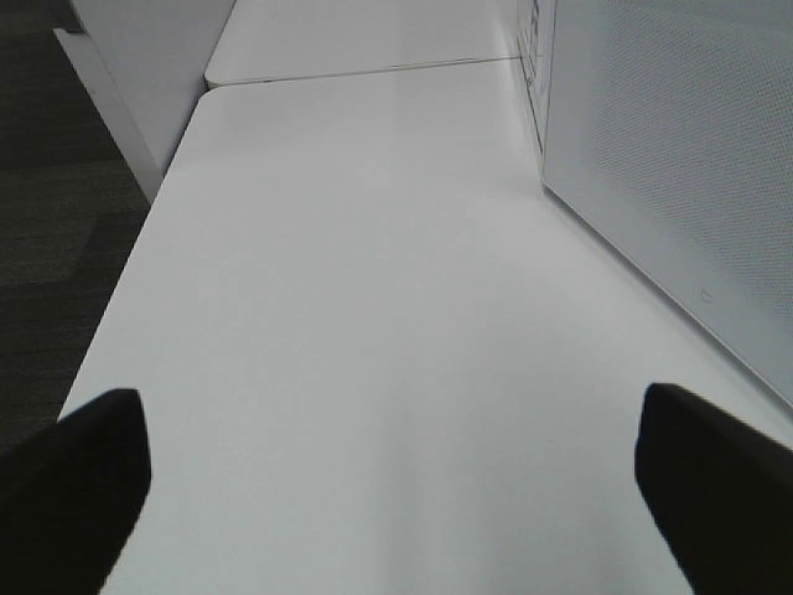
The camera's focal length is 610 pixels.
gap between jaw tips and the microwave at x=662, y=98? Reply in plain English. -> Distance from the claw tips to the microwave at x=662, y=98 is estimated at 31.6 centimetres.
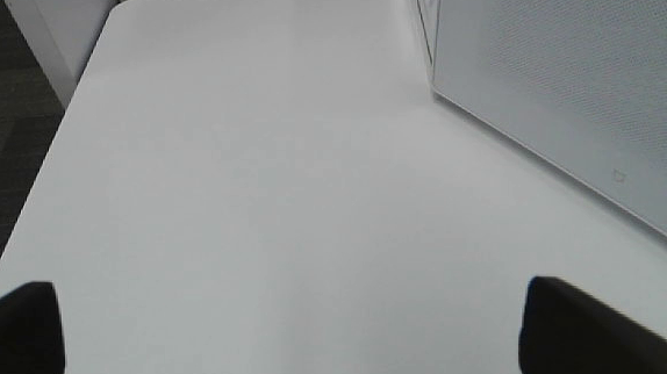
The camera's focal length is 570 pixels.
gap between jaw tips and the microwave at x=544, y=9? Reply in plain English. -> Distance from the claw tips to the microwave at x=544, y=9 is estimated at 31.6 centimetres.
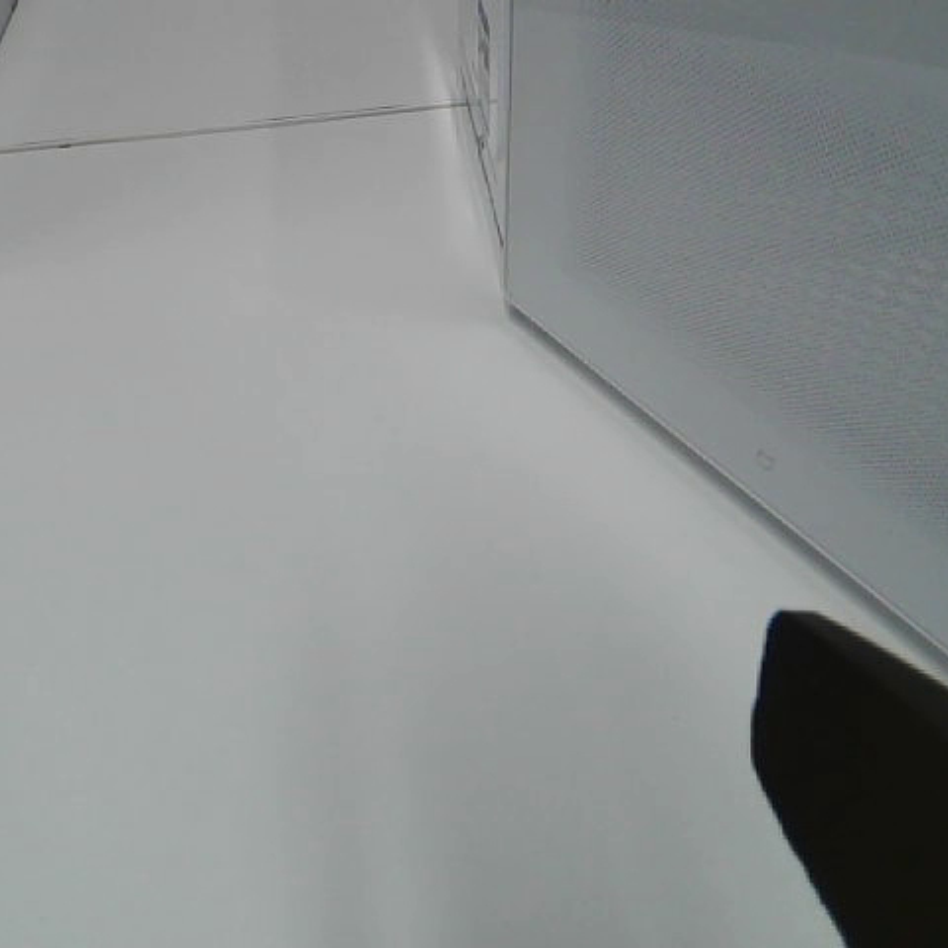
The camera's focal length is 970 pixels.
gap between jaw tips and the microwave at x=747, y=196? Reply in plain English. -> Distance from the claw tips to the microwave at x=747, y=196 is estimated at 29.3 centimetres.
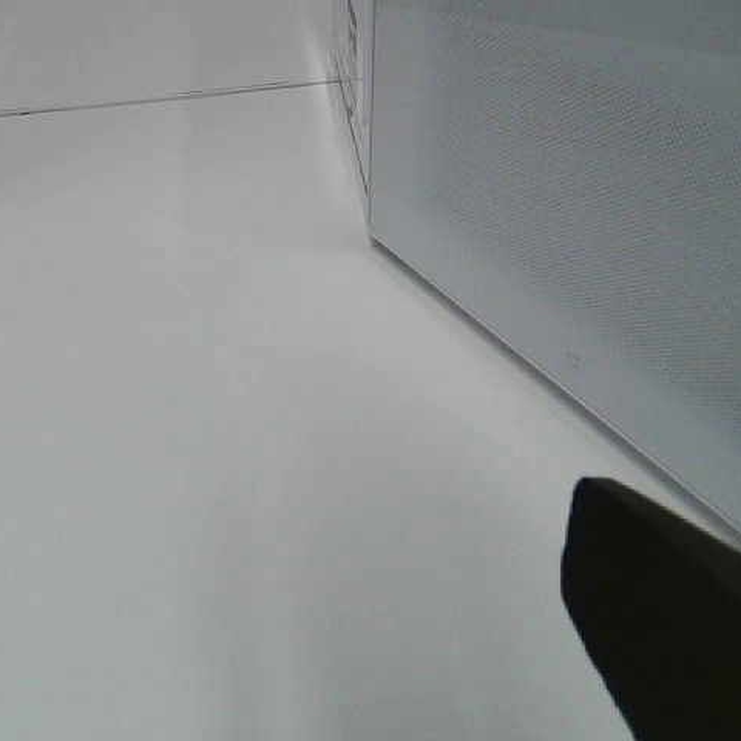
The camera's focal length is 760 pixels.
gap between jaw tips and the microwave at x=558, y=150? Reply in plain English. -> Distance from the claw tips to the microwave at x=558, y=150 is estimated at 29.3 centimetres.
